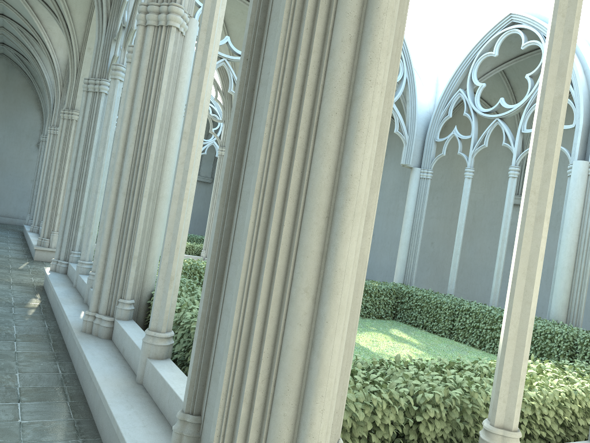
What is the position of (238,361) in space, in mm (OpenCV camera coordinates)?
(-252, 629, 2291)

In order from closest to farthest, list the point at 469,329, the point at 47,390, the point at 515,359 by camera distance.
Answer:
1. the point at 515,359
2. the point at 47,390
3. the point at 469,329

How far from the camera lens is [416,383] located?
3.72 metres

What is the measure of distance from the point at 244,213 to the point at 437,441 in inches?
85.8

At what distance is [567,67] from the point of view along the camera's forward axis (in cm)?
326

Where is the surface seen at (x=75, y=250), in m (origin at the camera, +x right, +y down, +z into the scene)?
(-4.10, 0.53, 9.53)

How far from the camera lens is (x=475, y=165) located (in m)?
17.8

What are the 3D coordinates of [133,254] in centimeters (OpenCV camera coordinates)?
(-174, 35, 553)

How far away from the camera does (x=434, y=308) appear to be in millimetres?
11510

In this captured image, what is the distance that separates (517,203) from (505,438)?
46.2 ft

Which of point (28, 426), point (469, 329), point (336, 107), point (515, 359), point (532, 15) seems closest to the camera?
point (336, 107)

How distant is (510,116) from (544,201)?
31.4 ft

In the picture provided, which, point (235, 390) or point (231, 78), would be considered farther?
point (231, 78)

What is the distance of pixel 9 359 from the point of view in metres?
5.43

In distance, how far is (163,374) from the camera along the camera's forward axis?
12.8ft

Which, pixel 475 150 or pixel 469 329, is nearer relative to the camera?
pixel 469 329

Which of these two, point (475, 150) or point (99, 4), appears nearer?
point (99, 4)

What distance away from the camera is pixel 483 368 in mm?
4294

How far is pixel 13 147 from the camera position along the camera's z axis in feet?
79.5

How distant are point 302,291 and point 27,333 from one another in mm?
5596

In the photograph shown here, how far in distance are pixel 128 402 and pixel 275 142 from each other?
257cm

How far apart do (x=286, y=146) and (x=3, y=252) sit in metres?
14.1

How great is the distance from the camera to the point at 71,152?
44.9 ft
